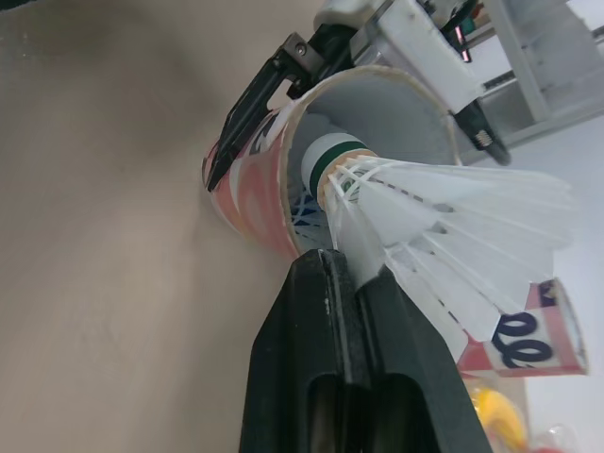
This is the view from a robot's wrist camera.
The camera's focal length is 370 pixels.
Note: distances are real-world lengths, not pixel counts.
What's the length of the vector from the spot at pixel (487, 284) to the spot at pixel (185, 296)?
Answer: 15.2 cm
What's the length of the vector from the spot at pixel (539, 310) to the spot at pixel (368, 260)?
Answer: 22.5 cm
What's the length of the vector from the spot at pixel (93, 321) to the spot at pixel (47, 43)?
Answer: 14.1 cm
